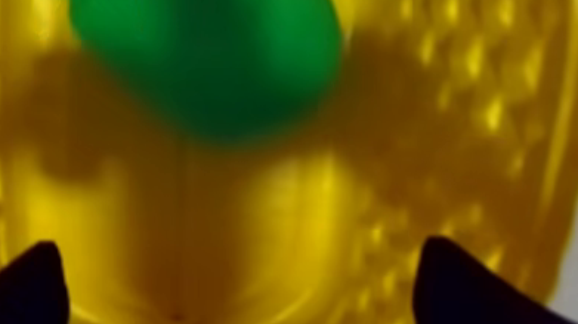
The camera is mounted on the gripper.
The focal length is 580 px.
Of the two, the pear at (209, 36) and point (185, 240), the farther is point (185, 240).
In the real scene, the pear at (209, 36) and point (185, 240) are separated by 3 inches, point to point.
As the crow flies, point (187, 274) to point (334, 119) is 3 inches.
The estimated depth of point (48, 169) from the camera is 8 inches.
Going straight from point (160, 277) to point (262, 119) covers 3 inches.
Point (160, 277) is at a depth of 9 inches.
Looking through the camera, point (334, 119) is about 8 inches away.
